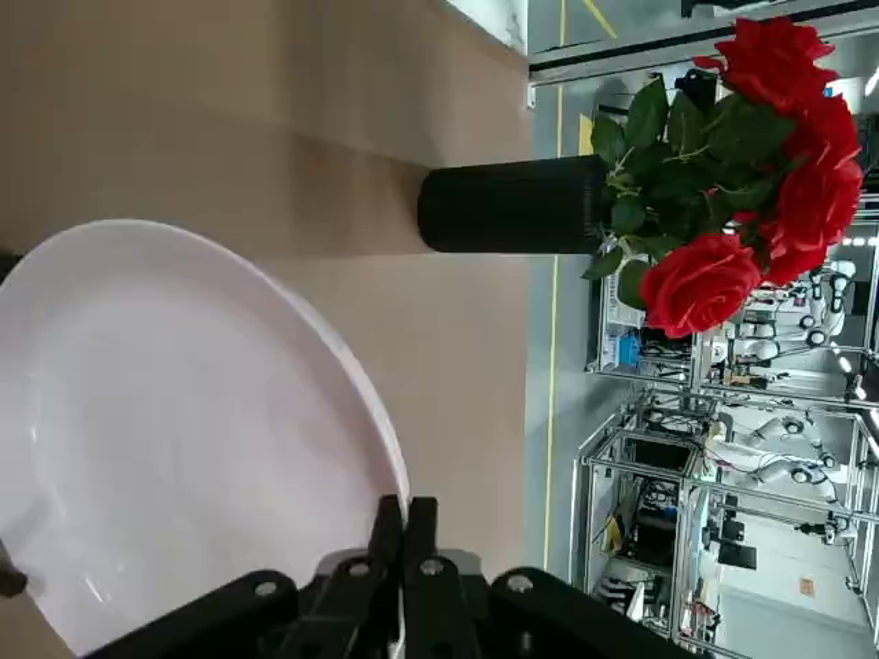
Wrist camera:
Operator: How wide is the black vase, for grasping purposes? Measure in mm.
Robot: Around 87mm across.
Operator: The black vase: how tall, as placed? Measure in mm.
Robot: It's 189mm tall.
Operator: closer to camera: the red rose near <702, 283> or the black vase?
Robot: The red rose.
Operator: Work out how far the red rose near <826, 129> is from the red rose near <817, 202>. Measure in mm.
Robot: Approximately 59mm.
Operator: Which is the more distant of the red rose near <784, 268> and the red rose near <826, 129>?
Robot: It's the red rose near <784, 268>.
